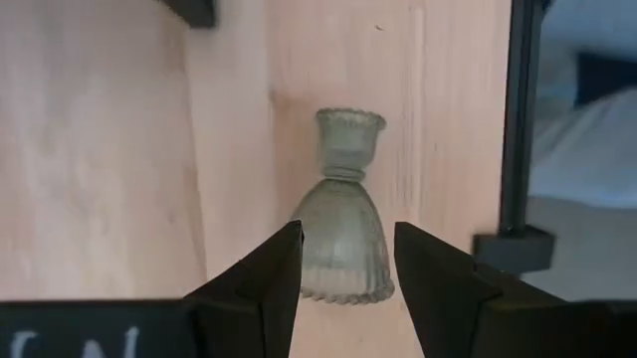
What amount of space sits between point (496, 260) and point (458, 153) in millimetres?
80

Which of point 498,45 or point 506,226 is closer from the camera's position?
point 498,45

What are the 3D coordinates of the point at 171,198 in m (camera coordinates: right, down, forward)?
(-0.088, 0.010, 0.190)

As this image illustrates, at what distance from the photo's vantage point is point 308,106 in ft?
0.627

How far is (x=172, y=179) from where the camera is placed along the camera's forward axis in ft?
0.617

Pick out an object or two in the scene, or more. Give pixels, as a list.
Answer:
- olive-green hourglass-shaped holder [342,215]

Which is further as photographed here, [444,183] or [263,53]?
[444,183]

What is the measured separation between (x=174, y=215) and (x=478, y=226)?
19.9cm

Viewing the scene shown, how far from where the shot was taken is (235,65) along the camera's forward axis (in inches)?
7.13

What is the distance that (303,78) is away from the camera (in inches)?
7.39

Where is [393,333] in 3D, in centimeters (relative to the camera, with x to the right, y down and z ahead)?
(5.2, 10.8, 22.9)

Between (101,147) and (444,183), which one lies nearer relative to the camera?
(101,147)

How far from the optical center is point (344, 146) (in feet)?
0.605

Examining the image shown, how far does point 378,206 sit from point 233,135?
0.101m

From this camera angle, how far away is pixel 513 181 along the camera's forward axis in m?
0.220

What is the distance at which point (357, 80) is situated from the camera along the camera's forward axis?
0.192 metres

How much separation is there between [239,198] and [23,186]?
0.386 ft

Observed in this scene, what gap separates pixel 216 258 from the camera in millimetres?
201
